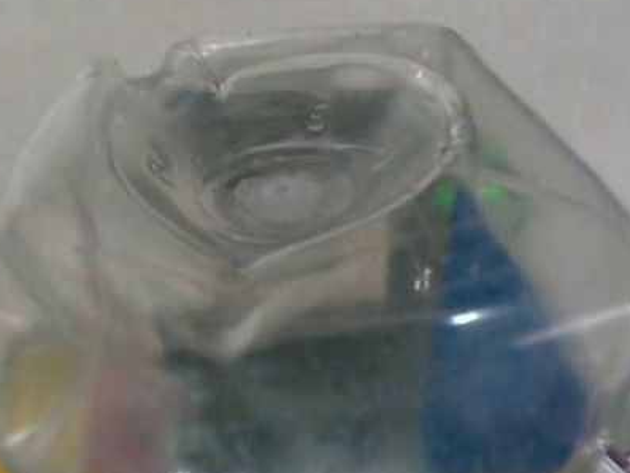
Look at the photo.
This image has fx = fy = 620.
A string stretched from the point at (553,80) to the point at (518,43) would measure 5.4 cm.
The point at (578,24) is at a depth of 66.7 cm.
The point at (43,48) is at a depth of 68.2 cm.
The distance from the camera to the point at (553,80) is 67.5 cm.
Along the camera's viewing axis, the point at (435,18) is 66.7 cm out.
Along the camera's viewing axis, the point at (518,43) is 67.0 cm out.
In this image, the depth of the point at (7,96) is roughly 69.1 cm.
